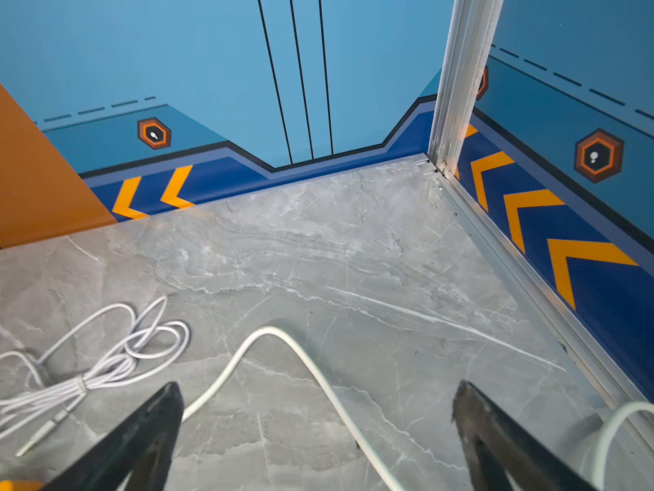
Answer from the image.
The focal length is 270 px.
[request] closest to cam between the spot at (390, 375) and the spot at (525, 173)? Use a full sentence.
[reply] Comparing the spot at (390, 375) and the spot at (525, 173), the smaller distance from the camera belongs to the spot at (390, 375).
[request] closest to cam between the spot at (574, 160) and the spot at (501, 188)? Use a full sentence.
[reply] Comparing the spot at (574, 160) and the spot at (501, 188), the smaller distance from the camera belongs to the spot at (574, 160).
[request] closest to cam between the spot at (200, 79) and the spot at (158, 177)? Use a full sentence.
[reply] Comparing the spot at (200, 79) and the spot at (158, 177), the smaller distance from the camera belongs to the spot at (200, 79).
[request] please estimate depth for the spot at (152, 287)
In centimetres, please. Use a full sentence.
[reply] The range from the camera to the spot at (152, 287) is 35.6 centimeters.
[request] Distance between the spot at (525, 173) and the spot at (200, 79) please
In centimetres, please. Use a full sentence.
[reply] From the spot at (525, 173) to the spot at (200, 79) it is 43.3 centimeters.
